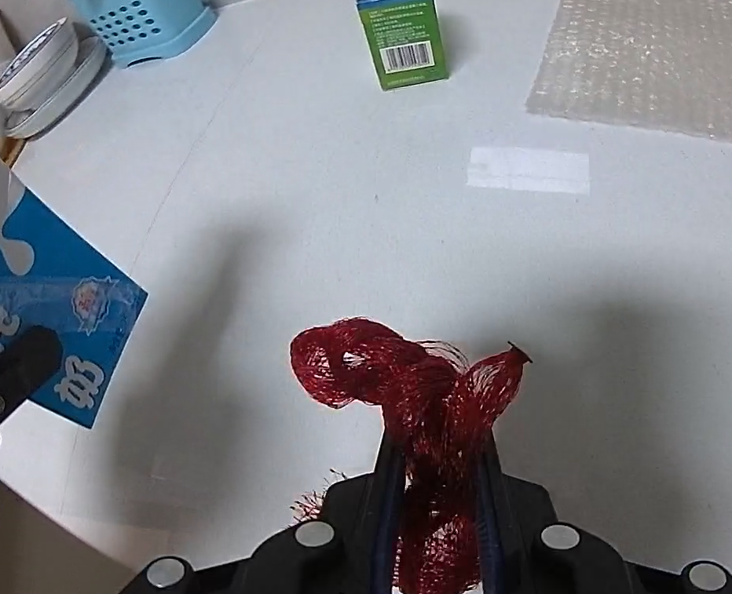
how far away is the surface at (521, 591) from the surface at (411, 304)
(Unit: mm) It's about 179mm.
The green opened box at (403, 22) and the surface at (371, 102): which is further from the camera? The farther one is the surface at (371, 102).
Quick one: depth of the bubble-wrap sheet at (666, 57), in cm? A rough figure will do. 26cm, roughly.
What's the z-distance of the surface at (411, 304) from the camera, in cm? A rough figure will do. It's roughly 24cm from the lens.
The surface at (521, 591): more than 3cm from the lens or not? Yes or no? Yes.
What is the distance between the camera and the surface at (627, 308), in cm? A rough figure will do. The camera is 20cm from the surface at (627, 308).
